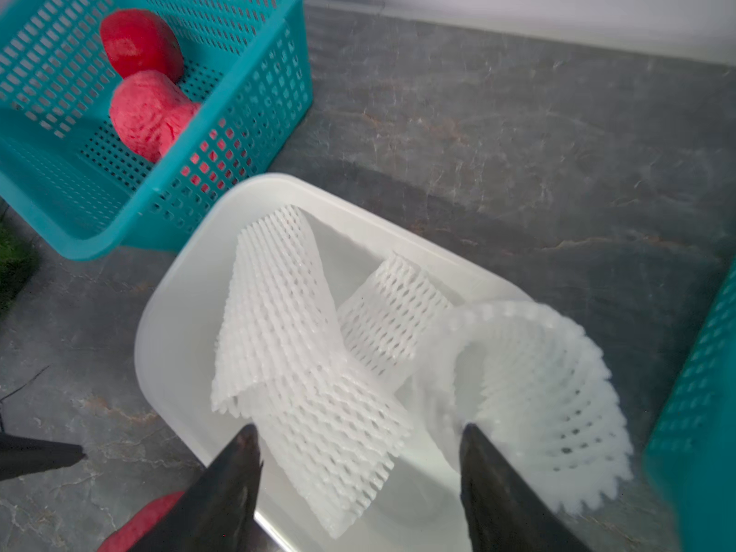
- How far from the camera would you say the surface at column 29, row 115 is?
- ~33.6 centimeters
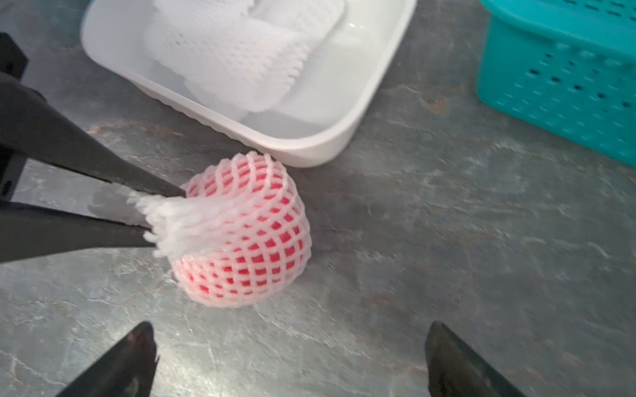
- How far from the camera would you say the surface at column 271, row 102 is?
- ~18.9 centimeters
